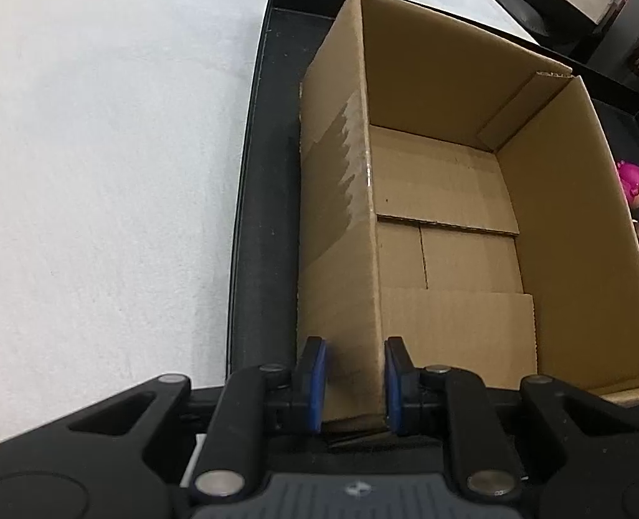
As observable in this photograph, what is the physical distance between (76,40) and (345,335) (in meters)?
0.293

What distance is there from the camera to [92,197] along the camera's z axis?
24.0 centimetres

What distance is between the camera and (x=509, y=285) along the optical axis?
0.874ft

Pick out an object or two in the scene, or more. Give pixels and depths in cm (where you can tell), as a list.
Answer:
- shallow black tray (262,84)
- open cardboard box (455,208): 27.2 cm

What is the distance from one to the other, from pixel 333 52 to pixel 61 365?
0.206 m

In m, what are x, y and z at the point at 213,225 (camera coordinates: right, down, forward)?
(-0.059, -0.019, 0.254)

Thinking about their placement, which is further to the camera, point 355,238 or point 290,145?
point 290,145

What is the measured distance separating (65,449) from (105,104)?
0.260 metres

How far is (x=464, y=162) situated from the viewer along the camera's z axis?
0.291 metres

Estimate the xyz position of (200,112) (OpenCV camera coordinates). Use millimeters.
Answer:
(-78, -94, 281)

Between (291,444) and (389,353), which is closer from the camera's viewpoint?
(389,353)

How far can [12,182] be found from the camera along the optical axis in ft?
0.750

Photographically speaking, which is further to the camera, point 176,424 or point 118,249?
point 118,249

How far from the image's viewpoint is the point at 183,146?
26.8 centimetres

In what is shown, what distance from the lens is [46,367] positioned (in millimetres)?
199

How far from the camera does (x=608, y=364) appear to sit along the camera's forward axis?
0.197 meters

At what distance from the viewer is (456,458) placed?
0.065 metres

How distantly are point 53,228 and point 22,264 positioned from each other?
0.027 metres
